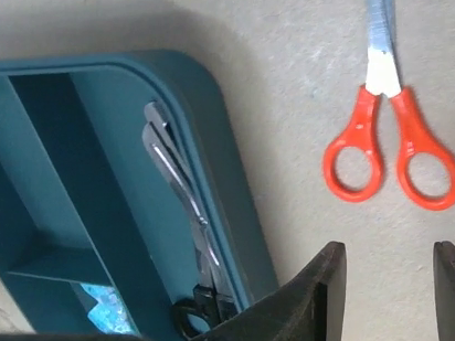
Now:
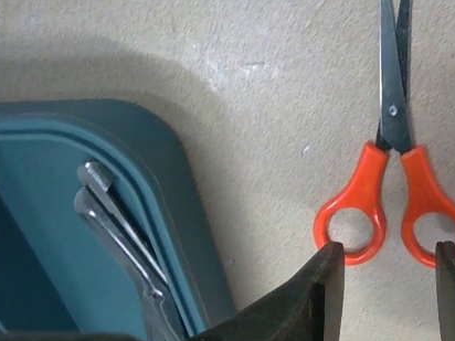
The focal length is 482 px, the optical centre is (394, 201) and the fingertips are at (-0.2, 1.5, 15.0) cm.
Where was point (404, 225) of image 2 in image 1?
[399, 167]
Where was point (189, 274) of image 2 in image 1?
[221, 211]
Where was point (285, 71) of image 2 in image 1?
[295, 21]
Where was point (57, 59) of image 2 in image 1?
[132, 17]
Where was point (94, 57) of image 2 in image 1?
[156, 15]
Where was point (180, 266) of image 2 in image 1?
[214, 204]
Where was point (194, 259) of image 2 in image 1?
[228, 196]
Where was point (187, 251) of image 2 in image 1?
[220, 189]
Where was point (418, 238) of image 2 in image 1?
[412, 180]
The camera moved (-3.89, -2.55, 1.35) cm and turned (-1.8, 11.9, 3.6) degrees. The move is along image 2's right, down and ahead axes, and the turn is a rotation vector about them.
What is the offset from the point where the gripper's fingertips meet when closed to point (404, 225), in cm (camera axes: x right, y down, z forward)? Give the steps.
Same point in image 1: (399, 167)
Lens distortion: small
Without the rotation = (399, 167) rotated by (1.8, -11.9, -3.6) degrees = (295, 154)
Disparity in x = 295 - 404 = -109 px
Pixels from centre = 295 - 394 = -99 px
Depth = (focal length * move right - pixels from centre * move ahead) / disparity = (482 * (-3.89) - (-99) * 1.35) / (-109) = (-1874.98 - (-133.65)) / (-109) = -1741.33 / (-109) = 16.0 cm
Right of the camera = (x - centre x) * depth / focal length = (404 - 394) * 16.0 / 482 = 0.3 cm
Down from the camera = (y - centre y) * depth / focal length = (225 - 201) * 16.0 / 482 = 0.8 cm
Offset = (right, down, depth) - fingertips = (0.3, 0.8, 16.0) - (-0.2, 1.5, 15.0) = (0.5, -0.7, 1.0) cm
Would the fingertips close on that exact spot? maybe
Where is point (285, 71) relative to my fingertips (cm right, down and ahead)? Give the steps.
Same point in image 1: (295, 21)
Lens distortion: small
Without the rotation = (295, 21) rotated by (1.8, -11.9, -3.6) degrees = (169, 0)
Disparity in x = 169 - 285 = -116 px
Pixels from centre = 169 - 394 = -225 px
Depth = (focal length * move right - pixels from centre * move ahead) / disparity = (482 * (-3.89) - (-225) * 1.35) / (-116) = (-1874.98 - (-303.75)) / (-116) = -1571.23 / (-116) = 13.5 cm
Right of the camera = (x - centre x) * depth / focal length = (285 - 394) * 13.5 / 482 = -3.1 cm
Down from the camera = (y - centre y) * depth / focal length = (71 - 201) * 13.5 / 482 = -3.6 cm
Offset = (right, down, depth) - fingertips = (-3.1, -3.6, 13.5) - (-0.2, 1.5, 15.0) = (-2.9, -5.1, -1.5) cm
Would the fingertips close on that exact spot? no
